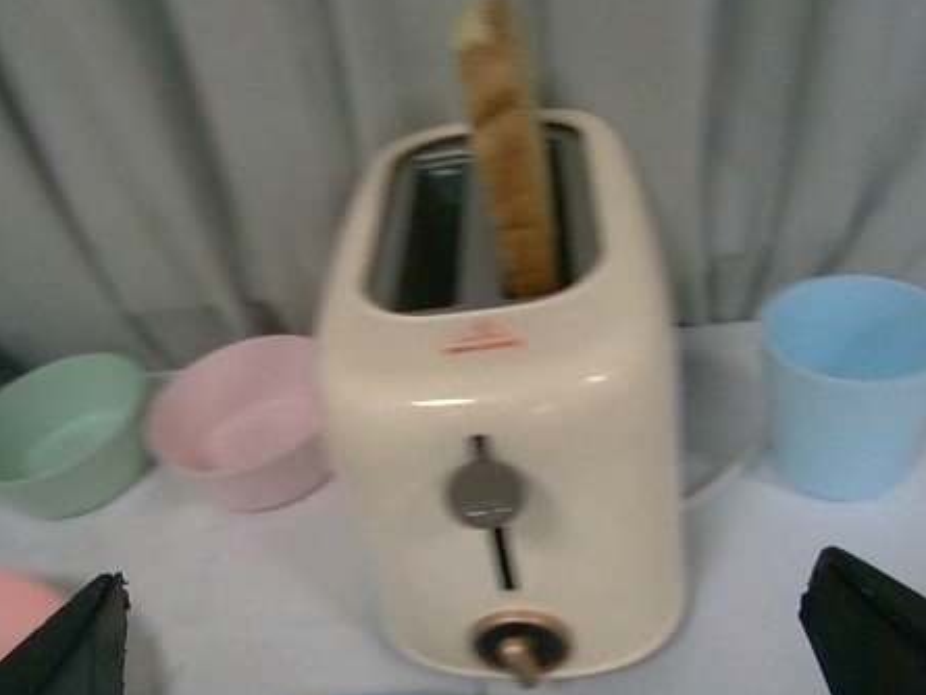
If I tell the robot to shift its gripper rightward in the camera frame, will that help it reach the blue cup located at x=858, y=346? yes
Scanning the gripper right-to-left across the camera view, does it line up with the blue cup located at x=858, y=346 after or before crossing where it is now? before
